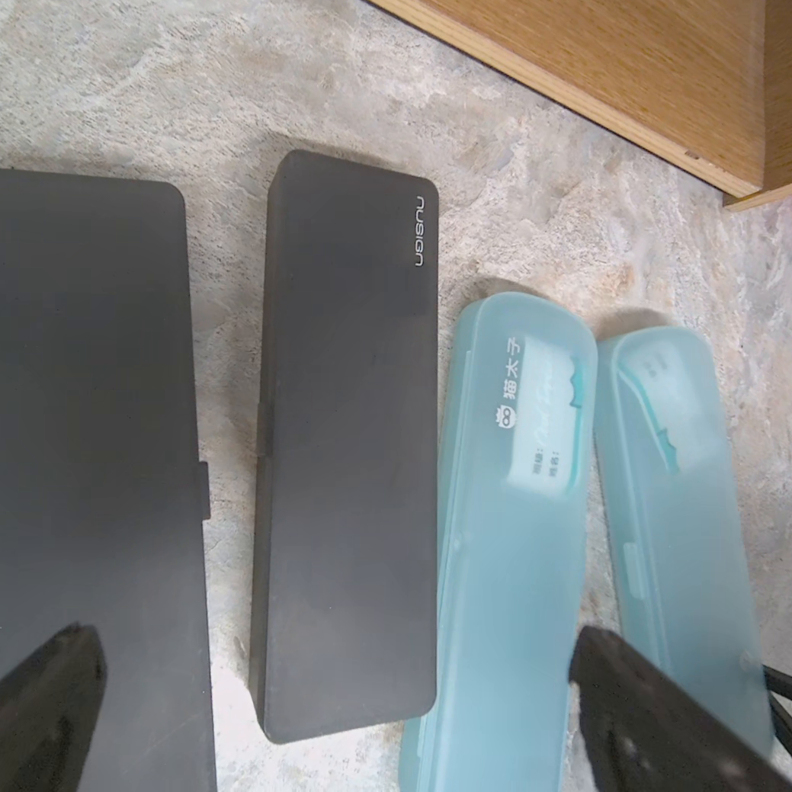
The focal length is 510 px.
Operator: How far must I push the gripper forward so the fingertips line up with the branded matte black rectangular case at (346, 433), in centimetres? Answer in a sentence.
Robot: In the pointing direction, the distance still to close between the jaws and the branded matte black rectangular case at (346, 433) is 9 cm.
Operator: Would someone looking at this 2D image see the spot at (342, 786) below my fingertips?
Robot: Yes.
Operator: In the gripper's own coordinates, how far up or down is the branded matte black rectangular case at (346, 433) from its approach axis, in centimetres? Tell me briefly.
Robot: It's 2 cm down.
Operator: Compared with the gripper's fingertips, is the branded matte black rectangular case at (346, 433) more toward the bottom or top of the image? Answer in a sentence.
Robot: The branded matte black rectangular case at (346, 433) is closer to the top edge than the gripper's fingertips.
